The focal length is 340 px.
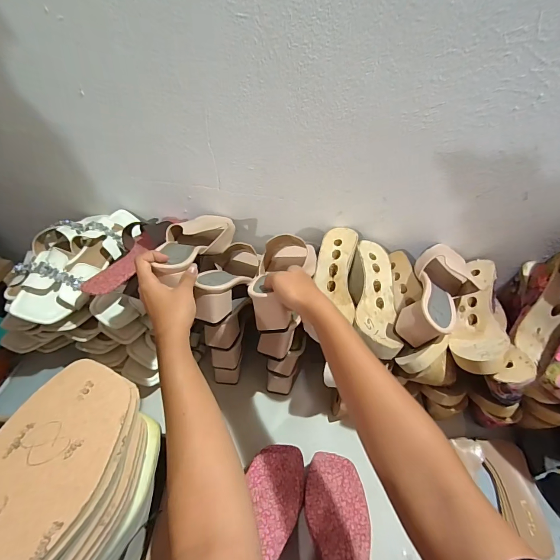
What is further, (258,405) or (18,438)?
(258,405)

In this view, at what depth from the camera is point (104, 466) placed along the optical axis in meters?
0.227

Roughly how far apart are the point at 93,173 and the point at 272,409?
55.0cm

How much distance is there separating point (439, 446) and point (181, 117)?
0.542m

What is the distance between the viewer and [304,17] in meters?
0.401

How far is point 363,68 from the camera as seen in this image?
1.411ft

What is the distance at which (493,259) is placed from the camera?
24.27 inches

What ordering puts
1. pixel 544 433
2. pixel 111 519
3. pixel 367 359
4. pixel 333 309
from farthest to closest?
1. pixel 544 433
2. pixel 333 309
3. pixel 367 359
4. pixel 111 519

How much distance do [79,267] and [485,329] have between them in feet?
2.135

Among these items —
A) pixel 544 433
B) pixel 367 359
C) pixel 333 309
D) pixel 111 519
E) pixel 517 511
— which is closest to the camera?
pixel 111 519

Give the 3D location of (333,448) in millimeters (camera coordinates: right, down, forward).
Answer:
(88, 278, 557)

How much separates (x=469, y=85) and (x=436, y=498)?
0.459 m

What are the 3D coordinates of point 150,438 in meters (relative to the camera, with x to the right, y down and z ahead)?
(-0.131, 0.160, 0.342)

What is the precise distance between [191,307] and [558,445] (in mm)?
658

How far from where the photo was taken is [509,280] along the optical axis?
628 millimetres

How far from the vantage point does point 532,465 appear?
22.17 inches

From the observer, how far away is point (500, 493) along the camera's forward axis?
53.8 centimetres

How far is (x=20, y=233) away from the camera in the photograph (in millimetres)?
743

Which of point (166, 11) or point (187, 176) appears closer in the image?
point (166, 11)

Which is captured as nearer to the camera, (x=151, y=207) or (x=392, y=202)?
(x=392, y=202)

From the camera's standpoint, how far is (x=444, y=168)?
1.684 feet

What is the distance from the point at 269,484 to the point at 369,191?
0.474 meters

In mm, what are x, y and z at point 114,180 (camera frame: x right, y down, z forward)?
(-312, -187, 637)
